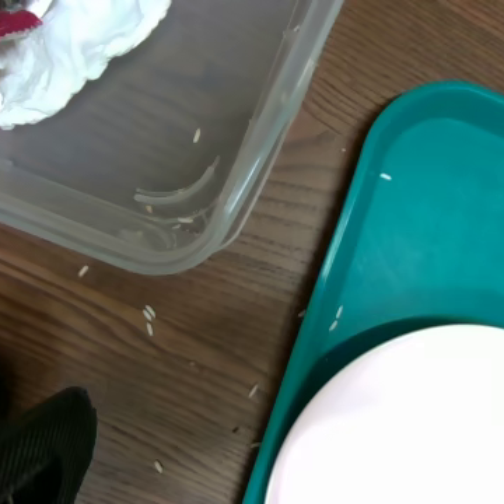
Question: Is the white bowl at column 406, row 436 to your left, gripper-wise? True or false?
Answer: False

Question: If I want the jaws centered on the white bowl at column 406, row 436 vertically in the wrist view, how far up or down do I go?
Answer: 12 cm down

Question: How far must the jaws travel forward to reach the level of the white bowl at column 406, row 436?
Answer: 10 cm

